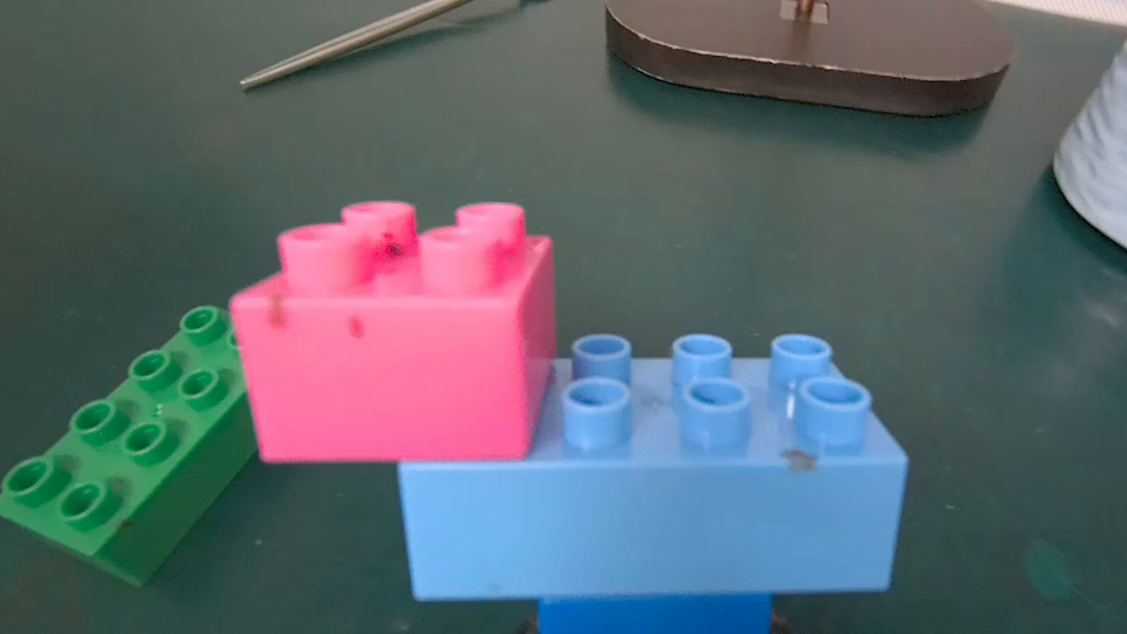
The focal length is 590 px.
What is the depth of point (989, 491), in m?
0.17
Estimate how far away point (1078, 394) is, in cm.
20.0
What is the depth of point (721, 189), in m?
0.27
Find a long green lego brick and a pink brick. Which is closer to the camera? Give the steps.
Long green lego brick: pixel (113, 495), depth: about 14.1 cm
Pink brick: pixel (399, 327), depth: about 6.6 cm
Compare the depths: 6.6 < 14.1
Closer: pink brick
